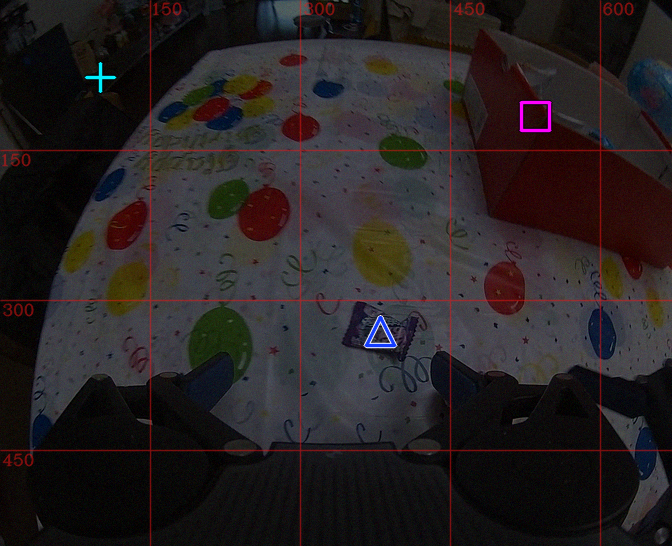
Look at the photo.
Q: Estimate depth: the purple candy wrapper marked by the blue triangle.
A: 18.9 centimeters.
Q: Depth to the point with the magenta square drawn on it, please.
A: 15.5 centimeters.
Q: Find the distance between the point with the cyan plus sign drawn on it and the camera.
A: 141.1 centimeters.
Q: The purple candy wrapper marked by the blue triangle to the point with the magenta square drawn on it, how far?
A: 17.7 centimeters.
